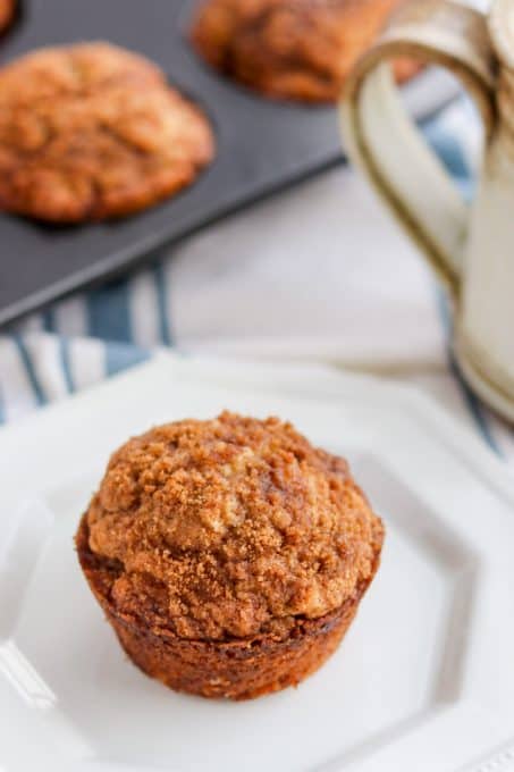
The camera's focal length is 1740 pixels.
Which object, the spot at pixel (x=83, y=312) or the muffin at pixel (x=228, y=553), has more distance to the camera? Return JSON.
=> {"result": "spot at pixel (x=83, y=312)"}
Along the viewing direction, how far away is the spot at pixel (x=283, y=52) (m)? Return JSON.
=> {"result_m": 0.612}
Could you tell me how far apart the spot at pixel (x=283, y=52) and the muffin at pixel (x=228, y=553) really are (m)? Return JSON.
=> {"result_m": 0.256}
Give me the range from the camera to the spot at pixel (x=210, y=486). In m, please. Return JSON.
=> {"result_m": 0.417}
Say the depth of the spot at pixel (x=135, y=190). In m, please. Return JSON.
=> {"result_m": 0.564}
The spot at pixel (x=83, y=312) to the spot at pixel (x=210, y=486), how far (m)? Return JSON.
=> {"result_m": 0.164}
